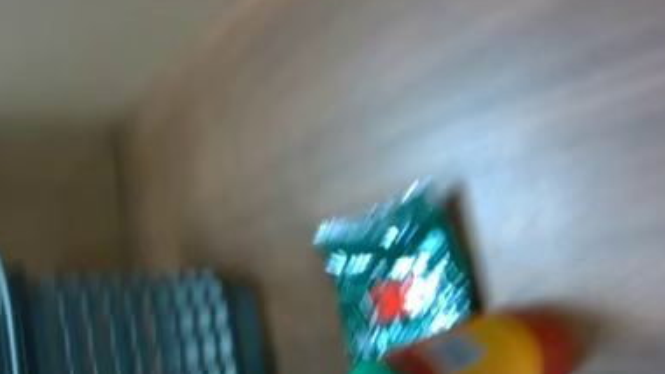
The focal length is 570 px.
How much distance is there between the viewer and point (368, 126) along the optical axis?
0.509 m

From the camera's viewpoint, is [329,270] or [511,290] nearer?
[511,290]

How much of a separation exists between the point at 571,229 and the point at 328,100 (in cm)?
25.4

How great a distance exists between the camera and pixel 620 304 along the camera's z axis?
1.157 ft

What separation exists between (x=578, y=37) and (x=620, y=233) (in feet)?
0.394

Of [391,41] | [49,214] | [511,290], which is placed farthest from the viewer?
[49,214]

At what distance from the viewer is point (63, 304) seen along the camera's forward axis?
0.507 m

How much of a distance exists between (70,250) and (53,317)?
48.0 centimetres

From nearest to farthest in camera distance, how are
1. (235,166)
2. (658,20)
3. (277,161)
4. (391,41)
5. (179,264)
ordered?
(658,20) → (391,41) → (277,161) → (235,166) → (179,264)

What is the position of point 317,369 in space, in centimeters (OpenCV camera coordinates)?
(-1.6, 18.8, 57.2)

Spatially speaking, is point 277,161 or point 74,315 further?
point 277,161

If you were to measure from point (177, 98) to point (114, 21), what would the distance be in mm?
155

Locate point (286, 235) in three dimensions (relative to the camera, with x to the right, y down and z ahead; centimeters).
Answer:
(-5.1, 5.2, 60.5)

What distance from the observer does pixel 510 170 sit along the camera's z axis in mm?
406

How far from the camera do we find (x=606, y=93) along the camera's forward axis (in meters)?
0.359

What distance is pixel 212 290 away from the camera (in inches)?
24.44

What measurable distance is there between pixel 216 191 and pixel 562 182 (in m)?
0.446

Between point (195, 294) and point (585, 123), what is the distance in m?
0.413

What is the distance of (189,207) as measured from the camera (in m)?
0.773

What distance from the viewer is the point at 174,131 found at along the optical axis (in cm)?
80.2

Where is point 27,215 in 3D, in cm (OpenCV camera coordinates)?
(-51.9, 4.7, 90.6)

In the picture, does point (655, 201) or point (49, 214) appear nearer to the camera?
point (655, 201)

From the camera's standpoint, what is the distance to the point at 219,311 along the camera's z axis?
617 millimetres
